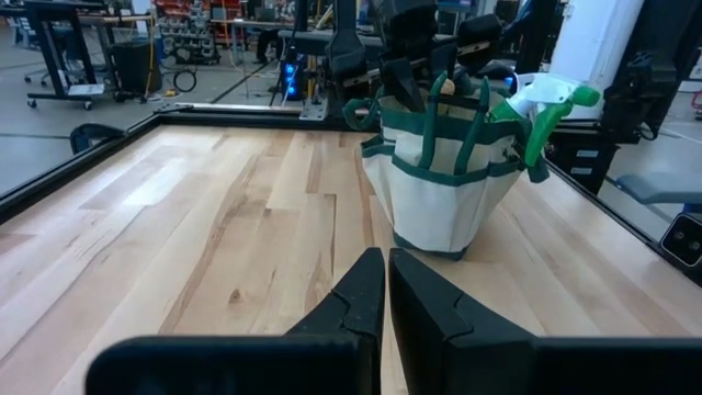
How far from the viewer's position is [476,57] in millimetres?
365

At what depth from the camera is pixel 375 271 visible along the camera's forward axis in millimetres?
88

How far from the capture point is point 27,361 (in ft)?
0.84

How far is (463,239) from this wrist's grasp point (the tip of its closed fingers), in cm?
26.8

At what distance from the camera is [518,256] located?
397 millimetres

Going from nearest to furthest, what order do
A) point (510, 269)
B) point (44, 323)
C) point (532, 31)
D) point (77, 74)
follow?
point (44, 323), point (510, 269), point (532, 31), point (77, 74)

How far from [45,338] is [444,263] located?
35.5 cm

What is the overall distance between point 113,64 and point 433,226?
3608 mm

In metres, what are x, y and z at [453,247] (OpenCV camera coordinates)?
(0.101, 0.048, 0.361)

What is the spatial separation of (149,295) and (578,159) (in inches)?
35.74

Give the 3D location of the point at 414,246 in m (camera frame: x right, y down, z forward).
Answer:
(0.065, 0.049, 0.384)

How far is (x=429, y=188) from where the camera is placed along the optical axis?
1.068ft

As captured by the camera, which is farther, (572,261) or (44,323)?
(572,261)

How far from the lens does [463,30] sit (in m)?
0.35

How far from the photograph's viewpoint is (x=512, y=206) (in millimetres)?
484

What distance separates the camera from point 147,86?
3127 millimetres

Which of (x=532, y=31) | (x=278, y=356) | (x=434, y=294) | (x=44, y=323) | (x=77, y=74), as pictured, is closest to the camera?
(x=278, y=356)

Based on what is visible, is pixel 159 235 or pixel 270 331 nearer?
pixel 270 331

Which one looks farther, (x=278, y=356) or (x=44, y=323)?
(x=44, y=323)

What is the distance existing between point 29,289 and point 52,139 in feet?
8.34

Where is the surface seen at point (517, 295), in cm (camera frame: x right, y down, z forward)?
(15.9, 9.3, 34.4)

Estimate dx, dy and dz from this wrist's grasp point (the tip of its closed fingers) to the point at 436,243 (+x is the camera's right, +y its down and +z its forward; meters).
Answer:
(0.073, 0.024, 0.250)

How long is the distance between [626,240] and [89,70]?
389.9 centimetres

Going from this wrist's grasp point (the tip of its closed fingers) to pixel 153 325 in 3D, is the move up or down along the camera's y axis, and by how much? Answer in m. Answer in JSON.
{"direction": "down", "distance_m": 0.084}

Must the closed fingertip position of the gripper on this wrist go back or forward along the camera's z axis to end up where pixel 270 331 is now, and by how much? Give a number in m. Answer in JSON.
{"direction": "forward", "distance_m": 0.183}

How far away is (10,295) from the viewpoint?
305 mm

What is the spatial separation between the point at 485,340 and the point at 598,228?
0.49 metres
